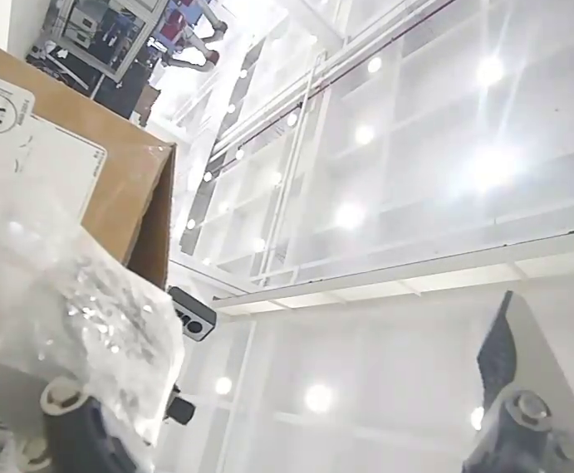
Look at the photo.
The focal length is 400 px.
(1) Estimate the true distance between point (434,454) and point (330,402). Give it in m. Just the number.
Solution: 1.98
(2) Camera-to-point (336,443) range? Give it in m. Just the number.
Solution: 6.57
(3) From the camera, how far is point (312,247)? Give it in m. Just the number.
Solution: 8.15
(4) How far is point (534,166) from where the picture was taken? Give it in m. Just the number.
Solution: 5.91
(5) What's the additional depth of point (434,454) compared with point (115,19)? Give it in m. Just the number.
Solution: 1.26
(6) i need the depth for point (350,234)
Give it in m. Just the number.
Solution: 7.72
